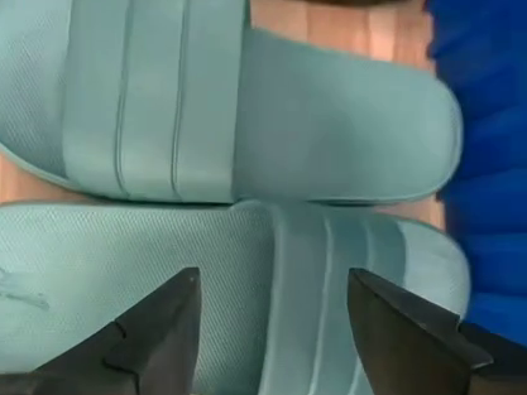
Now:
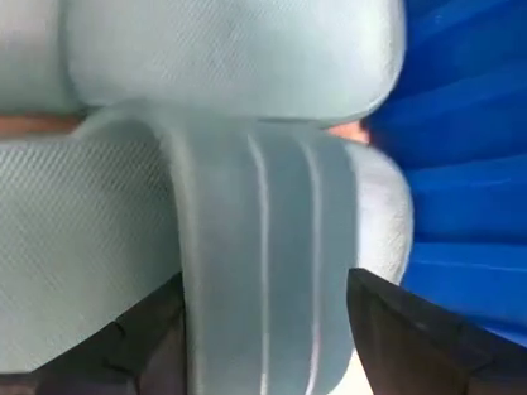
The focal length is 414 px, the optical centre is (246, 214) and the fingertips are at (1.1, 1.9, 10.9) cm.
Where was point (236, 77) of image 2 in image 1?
[338, 175]
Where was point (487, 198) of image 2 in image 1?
out of view
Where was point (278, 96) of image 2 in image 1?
[367, 187]
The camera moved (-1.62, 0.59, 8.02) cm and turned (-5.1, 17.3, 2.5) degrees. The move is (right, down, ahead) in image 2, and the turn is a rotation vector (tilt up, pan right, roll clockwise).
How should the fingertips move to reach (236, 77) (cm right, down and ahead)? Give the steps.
In image 1: (338, 175)
Lens distortion: small
With the camera's turn undone = (338, 175) rotated by (5.1, -17.3, -2.5) degrees = (209, 137)
Parallax in y = 137 - 77 = 60 px
Pixels from centre = 137 - 214 = -77 px
Depth = (focal length * move down - pixels from centre * move ahead) / parallax = (414 * 0.59 - (-77) * 8.02) / 60 = (244.26 - (-617.54)) / 60 = 861.8 / 60 = 14.4 cm
Right of the camera = (x - centre x) * depth / focal length = (236 - 246) * 14.4 / 414 = -0.3 cm
Down from the camera = (y - centre y) * depth / focal length = (77 - 214) * 14.4 / 414 = -4.8 cm
Offset = (right, down, depth) - fingertips = (-0.3, -4.8, 14.4) - (1.1, 1.9, 10.9) = (-1.4, -6.7, 3.5) cm
Is that point where the fingertips would close? no
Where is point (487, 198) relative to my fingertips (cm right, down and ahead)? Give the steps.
In image 1: out of view, so can't triangulate
Estimated depth ≈ 14.9 cm
Right of the camera = (x - centre x) * depth / focal length = (487 - 246) * 14.9 / 414 = 8.7 cm
Down from the camera = (y - centre y) * depth / focal length = (198 - 214) * 14.9 / 414 = -0.6 cm
Offset = (right, down, depth) - fingertips = (8.7, -0.6, 14.9) - (1.1, 1.9, 10.9) = (7.6, -2.5, 4.0) cm
Is that point where the fingertips would close? no
